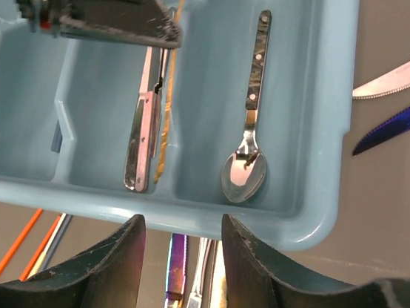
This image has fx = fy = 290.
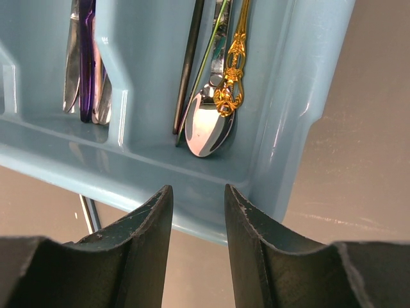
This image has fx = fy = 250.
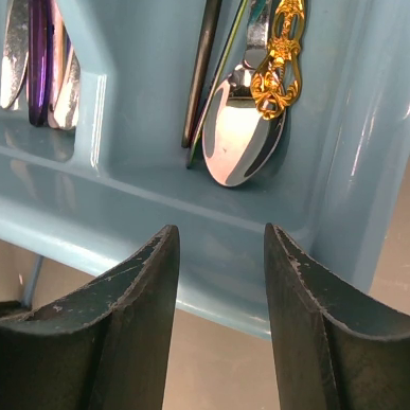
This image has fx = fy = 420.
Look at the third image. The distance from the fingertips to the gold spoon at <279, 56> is 10cm.
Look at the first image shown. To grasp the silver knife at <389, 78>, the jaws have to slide right.
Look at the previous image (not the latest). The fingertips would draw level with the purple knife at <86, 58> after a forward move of 15cm.
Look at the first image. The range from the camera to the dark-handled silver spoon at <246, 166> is 27cm.
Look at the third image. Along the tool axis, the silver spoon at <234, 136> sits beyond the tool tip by 7cm.
